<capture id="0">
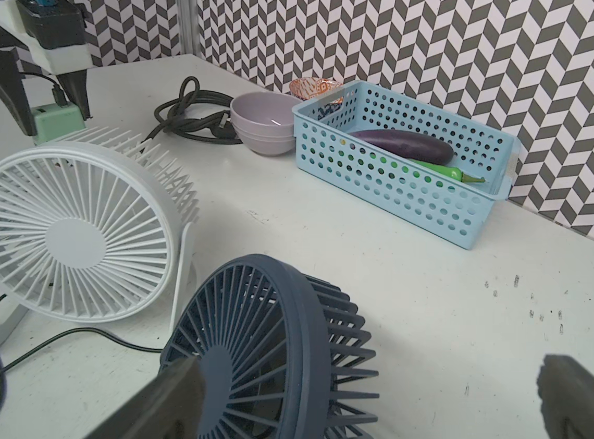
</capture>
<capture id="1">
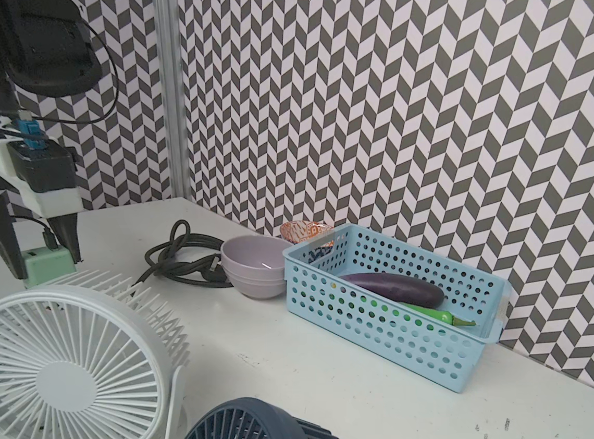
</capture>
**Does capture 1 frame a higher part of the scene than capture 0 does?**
yes

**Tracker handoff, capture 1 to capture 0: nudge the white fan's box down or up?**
up

